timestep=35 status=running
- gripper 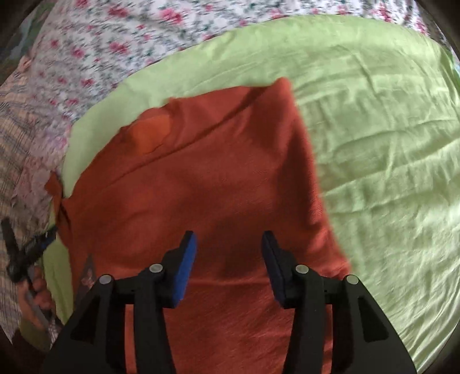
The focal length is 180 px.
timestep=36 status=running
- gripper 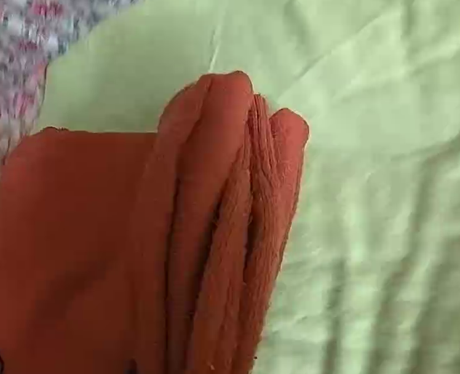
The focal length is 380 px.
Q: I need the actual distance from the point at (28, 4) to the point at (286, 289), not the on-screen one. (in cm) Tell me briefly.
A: Best guess: 49.0 cm.
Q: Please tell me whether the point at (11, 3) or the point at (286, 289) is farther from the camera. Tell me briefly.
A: Farther: the point at (11, 3)
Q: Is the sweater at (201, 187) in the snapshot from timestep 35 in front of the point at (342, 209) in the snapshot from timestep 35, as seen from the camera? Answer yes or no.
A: no
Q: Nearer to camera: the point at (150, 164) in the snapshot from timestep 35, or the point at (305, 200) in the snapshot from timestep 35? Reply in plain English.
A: Looks like the point at (305, 200) in the snapshot from timestep 35.
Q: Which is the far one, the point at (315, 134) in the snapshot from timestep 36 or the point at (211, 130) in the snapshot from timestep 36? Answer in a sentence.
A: The point at (315, 134) in the snapshot from timestep 36 sits farther back.
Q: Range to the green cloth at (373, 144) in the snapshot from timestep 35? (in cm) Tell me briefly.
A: Its depth is about 12.9 cm.
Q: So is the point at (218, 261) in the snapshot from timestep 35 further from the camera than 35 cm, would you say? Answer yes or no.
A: no
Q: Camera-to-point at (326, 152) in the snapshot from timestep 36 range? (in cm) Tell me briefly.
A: Approximately 19.6 cm.
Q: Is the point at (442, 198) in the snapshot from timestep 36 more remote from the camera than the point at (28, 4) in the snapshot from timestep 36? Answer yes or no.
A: no
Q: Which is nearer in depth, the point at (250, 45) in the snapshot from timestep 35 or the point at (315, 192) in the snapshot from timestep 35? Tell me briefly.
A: It's the point at (315, 192) in the snapshot from timestep 35.
